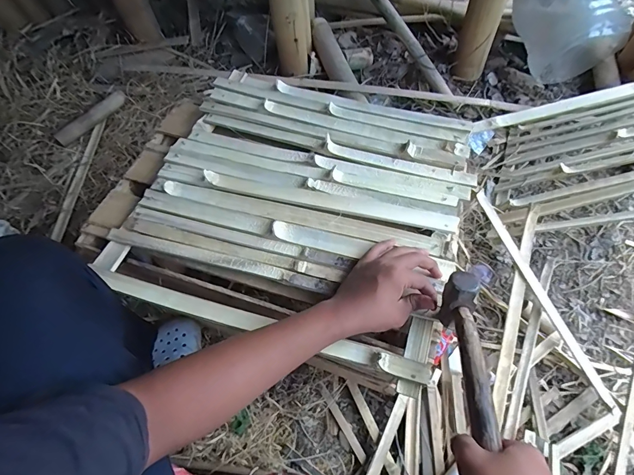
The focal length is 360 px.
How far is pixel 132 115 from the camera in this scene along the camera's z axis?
3.616 ft

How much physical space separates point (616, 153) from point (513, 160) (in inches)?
9.14

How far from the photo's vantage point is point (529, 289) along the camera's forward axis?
2.702 feet

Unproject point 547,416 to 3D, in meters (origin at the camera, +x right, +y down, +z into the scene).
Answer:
(0.479, 0.374, 0.752)

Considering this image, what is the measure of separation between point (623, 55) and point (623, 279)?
0.670m

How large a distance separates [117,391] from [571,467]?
856 mm

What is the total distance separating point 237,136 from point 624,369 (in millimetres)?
951

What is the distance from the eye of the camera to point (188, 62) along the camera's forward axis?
115.3cm

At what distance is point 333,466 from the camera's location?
0.728 metres

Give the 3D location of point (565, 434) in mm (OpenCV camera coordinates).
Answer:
(497, 394, 723)

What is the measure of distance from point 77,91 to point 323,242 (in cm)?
104.9

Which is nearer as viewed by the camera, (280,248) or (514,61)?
(280,248)

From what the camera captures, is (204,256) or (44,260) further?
(204,256)

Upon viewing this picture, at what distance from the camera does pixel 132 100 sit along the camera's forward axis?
43.49 inches

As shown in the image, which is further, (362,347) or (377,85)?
(377,85)

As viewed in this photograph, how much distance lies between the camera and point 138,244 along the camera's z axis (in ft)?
1.800

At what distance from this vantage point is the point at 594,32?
0.943 metres

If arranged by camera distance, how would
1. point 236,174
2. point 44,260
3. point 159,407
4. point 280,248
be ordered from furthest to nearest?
point 236,174
point 280,248
point 44,260
point 159,407

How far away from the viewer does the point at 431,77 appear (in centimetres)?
111.2

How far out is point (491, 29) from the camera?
40.99 inches

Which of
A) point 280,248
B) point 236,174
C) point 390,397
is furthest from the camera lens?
point 390,397

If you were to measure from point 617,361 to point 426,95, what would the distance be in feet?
2.748

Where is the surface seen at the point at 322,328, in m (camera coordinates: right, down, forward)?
(0.006, 0.106, 0.424)
